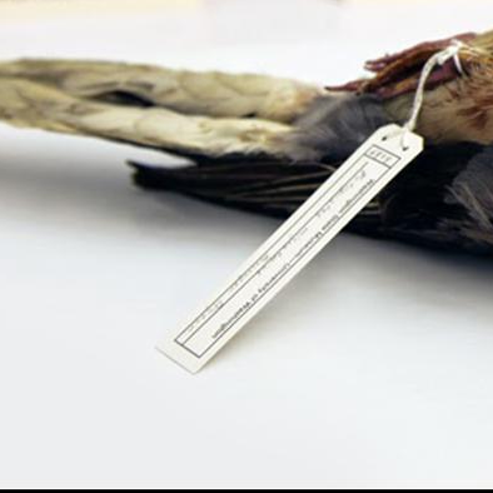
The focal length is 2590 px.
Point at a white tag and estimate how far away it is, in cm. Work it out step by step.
Position in the image: (293, 245)
Edges: (177, 362), (408, 130)
Apparent size = √((408 - 177)² + (362 - 130)²) = 327 px
Actual size ≈ 8.3 cm
Depth = focal length × actual size / apparent size = 2590 × 8.3 / 327 = 65.7 cm
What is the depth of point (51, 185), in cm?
73.9
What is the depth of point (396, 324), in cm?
66.1
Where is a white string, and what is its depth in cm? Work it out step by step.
Position in the image: (423, 75)
Edges: (404, 132), (457, 40)
Apparent size = √((457 - 404)² + (132 - 40)²) = 106 px
Actual size ≈ 2.7 cm
Depth = focal length × actual size / apparent size = 2590 × 2.7 / 106 = 66.0 cm
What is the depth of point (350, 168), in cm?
65.9
